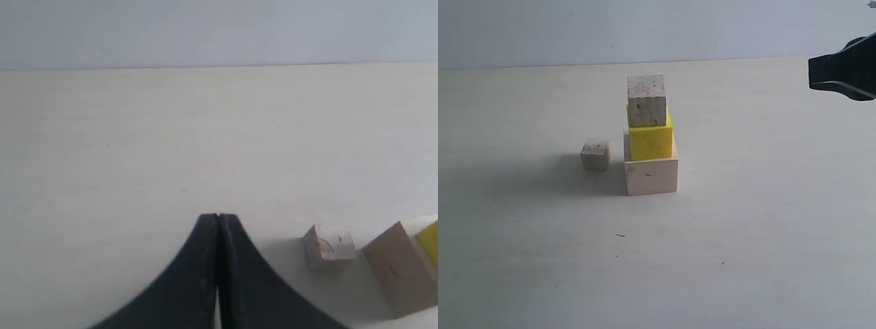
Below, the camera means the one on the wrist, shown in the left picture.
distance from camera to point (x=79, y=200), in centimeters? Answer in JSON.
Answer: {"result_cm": 40.1}
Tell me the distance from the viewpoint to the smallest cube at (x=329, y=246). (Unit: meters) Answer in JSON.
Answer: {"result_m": 0.359}
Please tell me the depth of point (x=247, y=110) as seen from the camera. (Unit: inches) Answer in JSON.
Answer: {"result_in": 20.6}
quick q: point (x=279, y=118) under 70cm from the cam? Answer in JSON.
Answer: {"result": true}
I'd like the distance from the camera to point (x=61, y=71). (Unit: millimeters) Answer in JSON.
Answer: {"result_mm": 524}
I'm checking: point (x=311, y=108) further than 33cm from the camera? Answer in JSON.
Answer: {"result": true}
